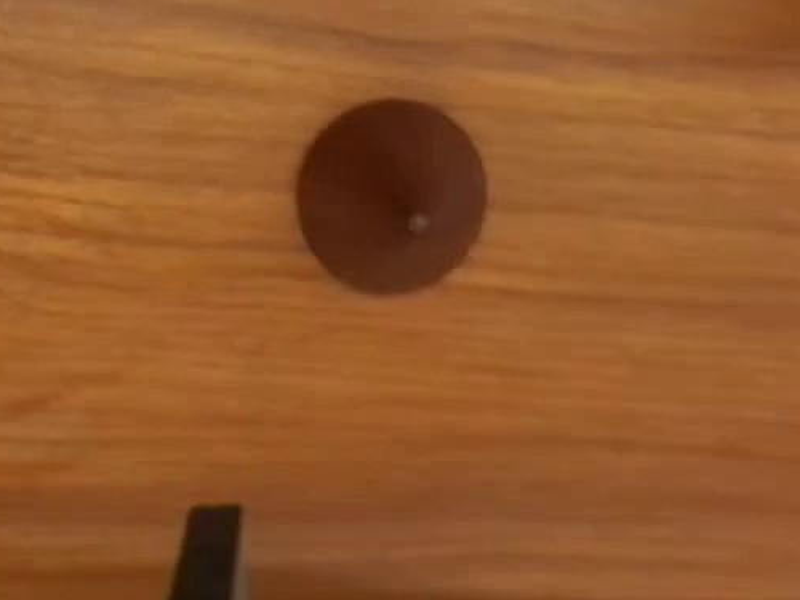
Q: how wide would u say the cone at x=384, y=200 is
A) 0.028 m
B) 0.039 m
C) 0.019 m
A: B
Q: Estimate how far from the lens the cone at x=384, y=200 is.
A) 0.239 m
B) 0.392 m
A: A
